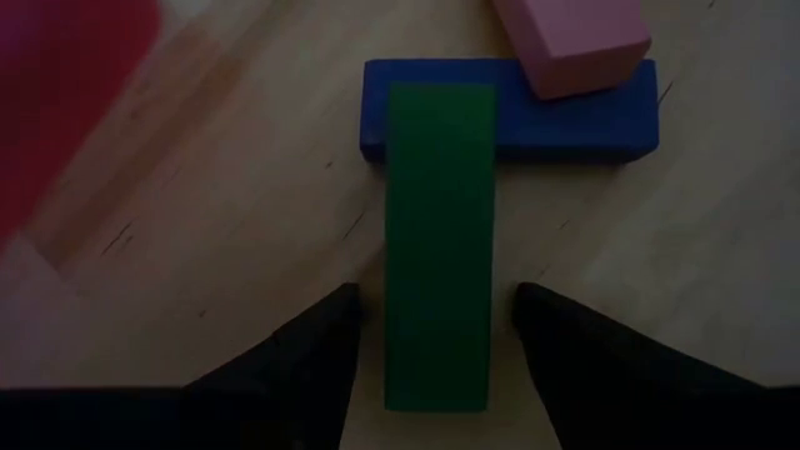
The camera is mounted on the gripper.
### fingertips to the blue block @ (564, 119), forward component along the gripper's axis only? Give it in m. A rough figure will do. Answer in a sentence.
Depth-wise, along the approach, the blue block @ (564, 119) lies in front of the fingers by 0.01 m.

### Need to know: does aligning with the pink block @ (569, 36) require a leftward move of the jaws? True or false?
false

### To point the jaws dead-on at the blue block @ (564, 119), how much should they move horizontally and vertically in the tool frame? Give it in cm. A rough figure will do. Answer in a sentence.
The alignment correction needed for the blue block @ (564, 119) in the end effector's frame is 3 cm to the right and 5 cm up.

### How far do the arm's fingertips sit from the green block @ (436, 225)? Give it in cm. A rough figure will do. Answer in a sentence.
The green block @ (436, 225) lies roughly 3 cm from the fingertips.

